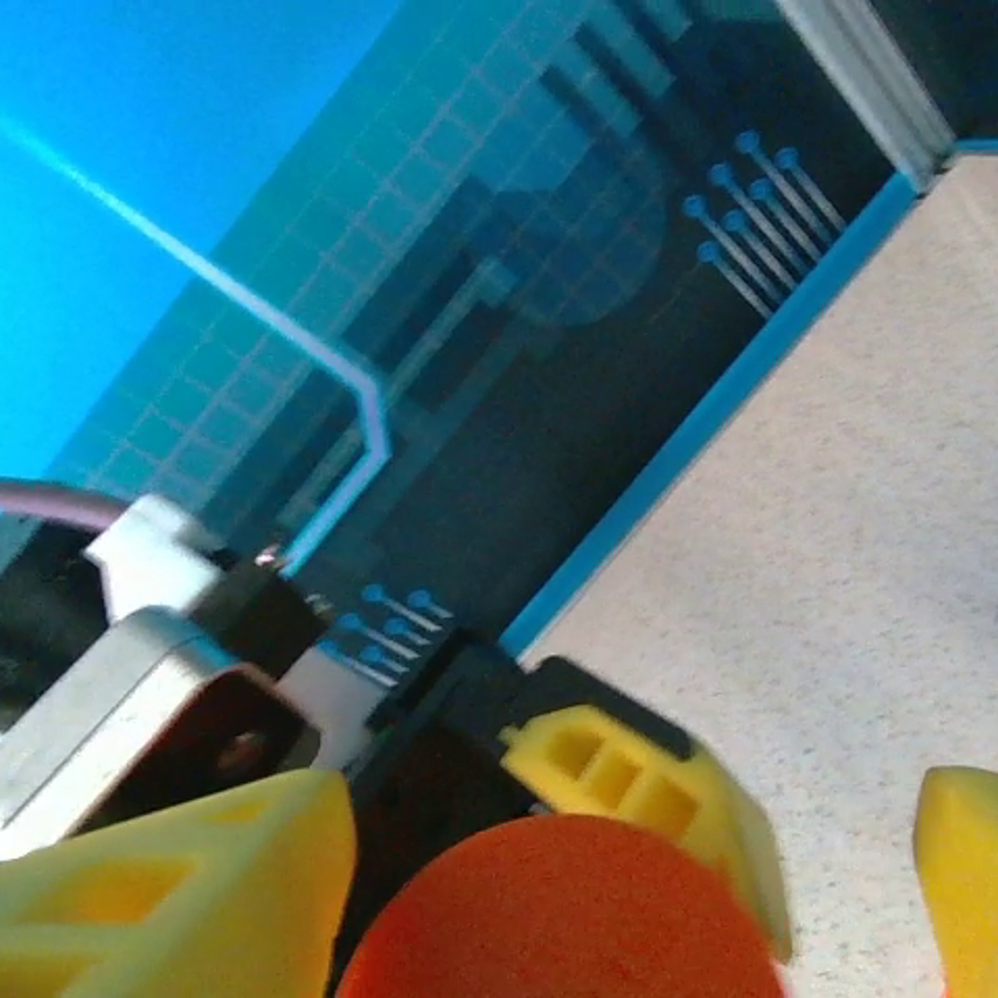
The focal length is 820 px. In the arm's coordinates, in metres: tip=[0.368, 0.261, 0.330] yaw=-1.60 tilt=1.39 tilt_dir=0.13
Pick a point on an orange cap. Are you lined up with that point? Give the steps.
Orange cap: pixel (556, 928)
Going straight down, the gripper lands at: (639, 813)
Error right in the image ~ -0.010 m
Error up in the image ~ -0.011 m
Image right, in the arm's axes = (cos(yaw), sin(yaw)) = (cos(-1.60), sin(-1.60)) = (-0.029, -1.000)
Image up, in the arm's axes = (-sin(yaw), cos(yaw)) = (1.000, -0.029)
Move = error right * image right + error up * image up = -0.010 * (-0.029, -1.000) + (-0.011) * (1.000, -0.029) = (-0.011, 0.010) m
Target = tip + move = (0.368, 0.261) + (-0.011, 0.010) = (0.357, 0.271) m
Length of the move = sqrt((-0.011)**2 + 0.010**2) = 0.015 m
Lined up (within 0.02 m)? 0.015 < 0.02, so yes
